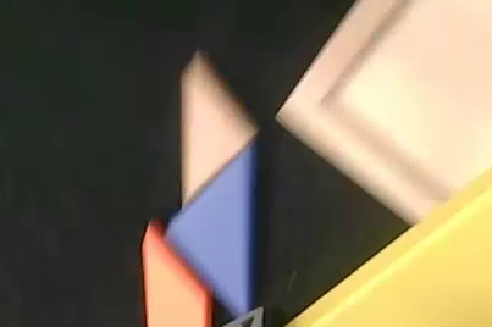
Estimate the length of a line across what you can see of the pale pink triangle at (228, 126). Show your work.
Real size ≈ 2.7 cm
Edge pixels: (182, 127), (254, 126)
Size in the image = √((254 - 182)² + (127 - 126)²) = 72 px
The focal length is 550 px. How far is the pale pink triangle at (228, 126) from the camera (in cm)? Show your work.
Depth = focal length · real size / size in the image = 550 · 2.7 / 72 = 20.6 cm
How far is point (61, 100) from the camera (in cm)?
21.7
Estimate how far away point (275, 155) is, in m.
0.204
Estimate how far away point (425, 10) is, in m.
0.179
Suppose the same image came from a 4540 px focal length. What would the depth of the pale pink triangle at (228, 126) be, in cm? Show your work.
Depth = focal length · real size / size in the image = 4540 · 2.7 / 72 = 170.2 cm
